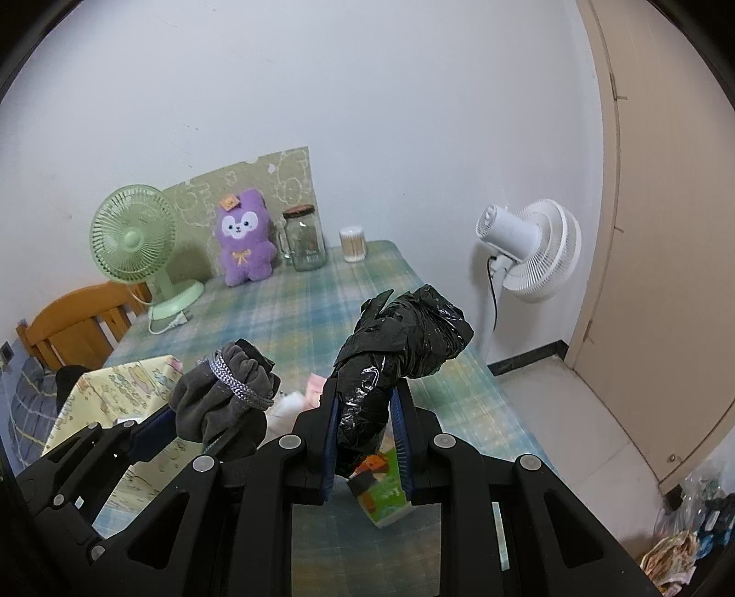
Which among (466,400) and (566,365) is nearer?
(466,400)

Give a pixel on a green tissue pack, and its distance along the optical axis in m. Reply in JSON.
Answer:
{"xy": [384, 482], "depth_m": 0.201}

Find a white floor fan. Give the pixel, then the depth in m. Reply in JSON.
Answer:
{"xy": [533, 248], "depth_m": 0.602}

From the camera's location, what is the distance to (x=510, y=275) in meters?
0.68

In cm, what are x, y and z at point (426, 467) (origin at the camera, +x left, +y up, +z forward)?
(-1.7, -4.3, 7.1)

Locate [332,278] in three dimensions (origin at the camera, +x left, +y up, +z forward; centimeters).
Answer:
(6.8, 7.9, 57.8)

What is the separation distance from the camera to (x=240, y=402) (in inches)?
4.64

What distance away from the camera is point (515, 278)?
656 mm

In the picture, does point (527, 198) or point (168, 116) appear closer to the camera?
point (168, 116)

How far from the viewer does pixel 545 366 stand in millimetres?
1181

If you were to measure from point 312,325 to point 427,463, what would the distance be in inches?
15.22

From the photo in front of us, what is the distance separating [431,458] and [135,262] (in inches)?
24.96

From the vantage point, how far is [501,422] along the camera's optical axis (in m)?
0.25

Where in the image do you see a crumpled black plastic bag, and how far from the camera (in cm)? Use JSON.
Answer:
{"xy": [400, 349], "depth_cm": 11.1}

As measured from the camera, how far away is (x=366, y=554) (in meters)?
0.17

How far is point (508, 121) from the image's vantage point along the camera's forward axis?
60.1 cm

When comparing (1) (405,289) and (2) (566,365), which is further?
(2) (566,365)

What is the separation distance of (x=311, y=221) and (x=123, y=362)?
51.3 cm

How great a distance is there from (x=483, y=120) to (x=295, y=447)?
859 millimetres

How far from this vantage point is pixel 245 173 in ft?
1.92
